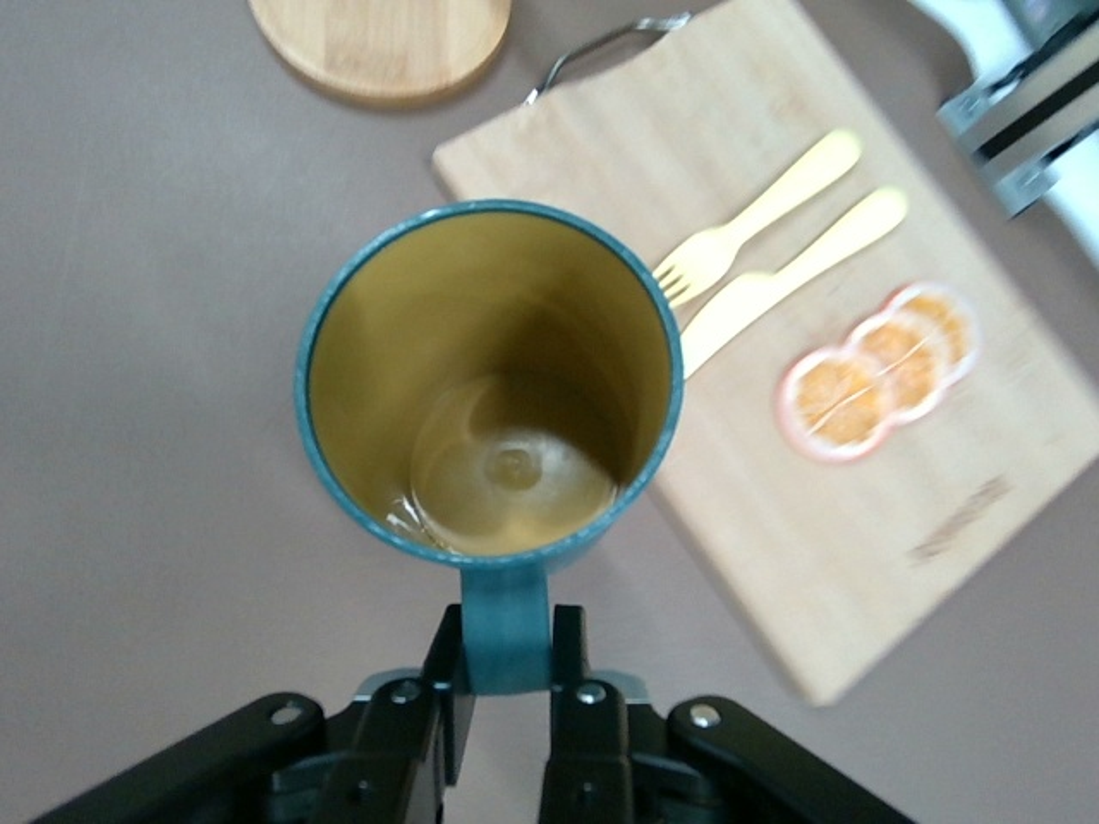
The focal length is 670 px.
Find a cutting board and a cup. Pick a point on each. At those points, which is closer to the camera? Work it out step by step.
Cutting board: pixel (833, 557), depth ~ 32.1 cm
Cup: pixel (490, 378), depth ~ 18.5 cm
Depths: 18.5 < 32.1
Closer to the camera: cup
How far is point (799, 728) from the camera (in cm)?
31.5
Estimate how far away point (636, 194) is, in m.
0.341
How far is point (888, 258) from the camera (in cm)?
35.9
